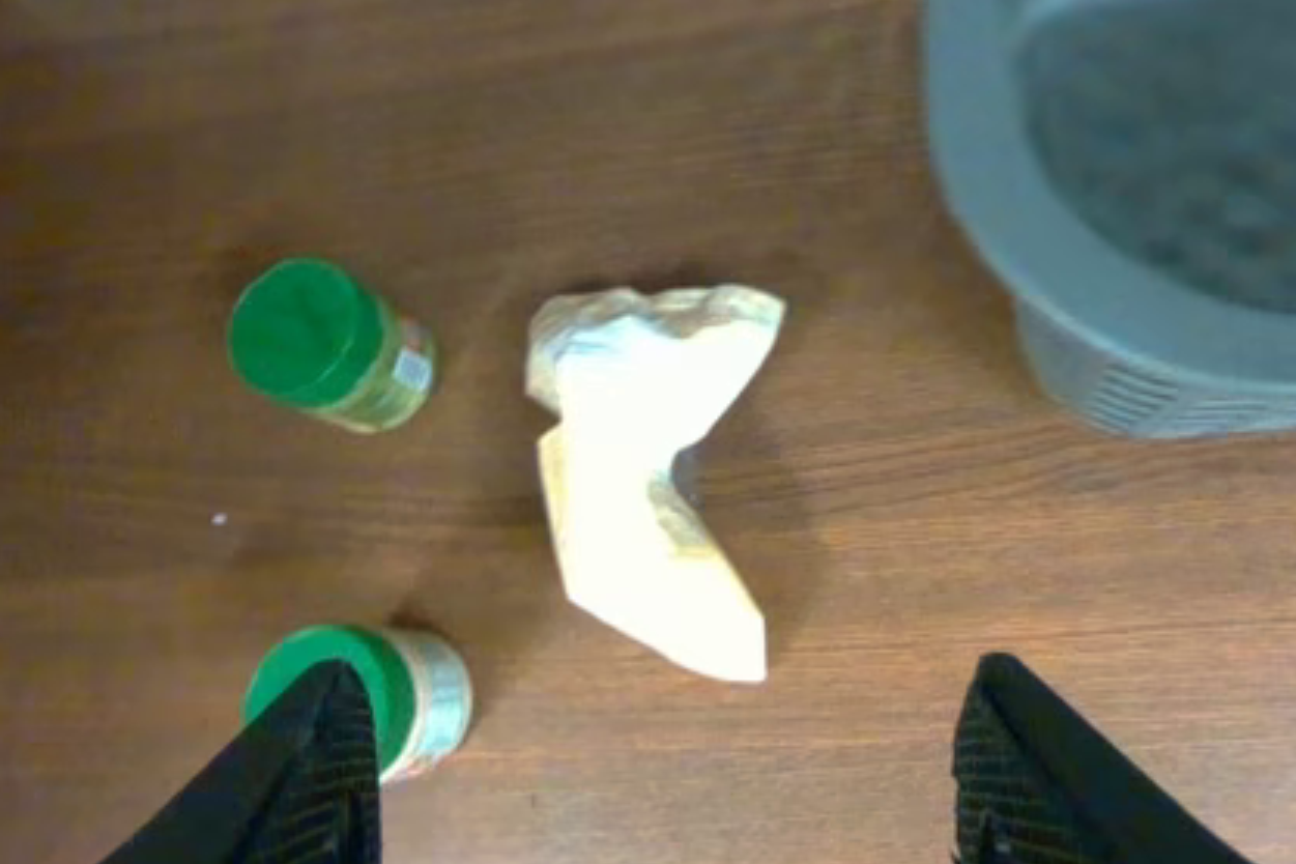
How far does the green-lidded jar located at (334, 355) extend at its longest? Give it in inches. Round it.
about 4 inches
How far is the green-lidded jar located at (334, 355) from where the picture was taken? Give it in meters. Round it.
about 0.45 meters
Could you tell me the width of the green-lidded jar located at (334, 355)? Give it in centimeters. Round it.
about 6 centimeters
